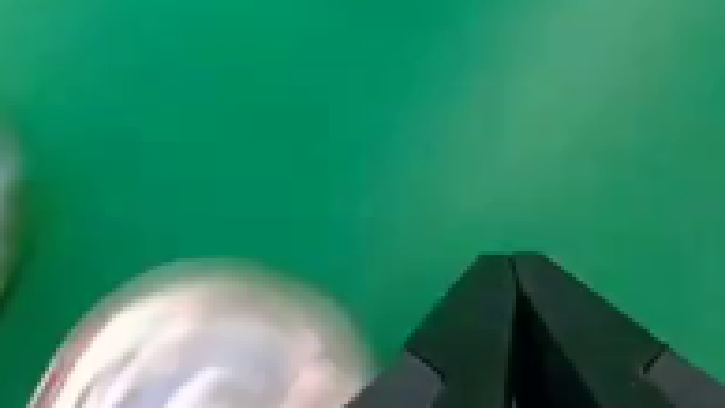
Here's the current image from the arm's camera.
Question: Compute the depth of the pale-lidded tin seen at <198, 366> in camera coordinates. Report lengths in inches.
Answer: 8.5 inches

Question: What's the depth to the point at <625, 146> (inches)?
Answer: 8.6 inches

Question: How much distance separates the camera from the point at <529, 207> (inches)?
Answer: 8.8 inches

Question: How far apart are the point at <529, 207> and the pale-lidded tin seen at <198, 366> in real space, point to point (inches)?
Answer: 4.1 inches

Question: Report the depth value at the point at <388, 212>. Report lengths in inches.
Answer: 9.0 inches

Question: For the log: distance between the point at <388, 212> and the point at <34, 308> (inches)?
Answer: 4.3 inches

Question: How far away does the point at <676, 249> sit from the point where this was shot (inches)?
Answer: 8.5 inches

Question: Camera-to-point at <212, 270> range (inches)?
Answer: 9.2 inches

